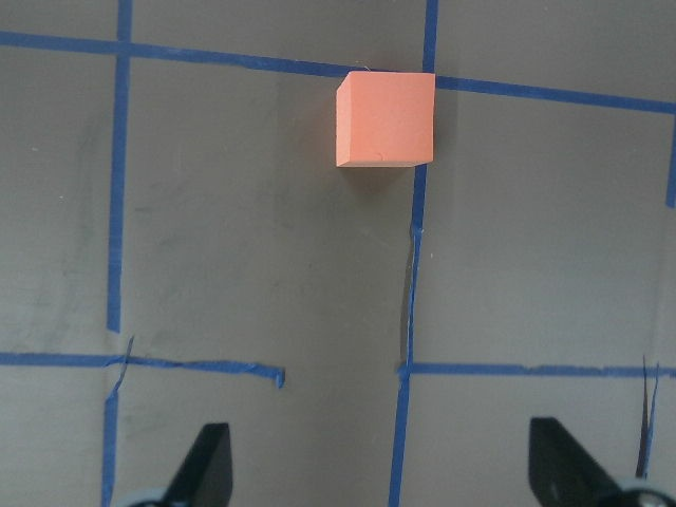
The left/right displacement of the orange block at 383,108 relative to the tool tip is 16 mm right.
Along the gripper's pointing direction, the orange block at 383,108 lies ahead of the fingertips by 194 mm.
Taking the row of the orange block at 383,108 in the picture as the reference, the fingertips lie below it.
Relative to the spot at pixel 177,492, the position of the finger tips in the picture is higher.
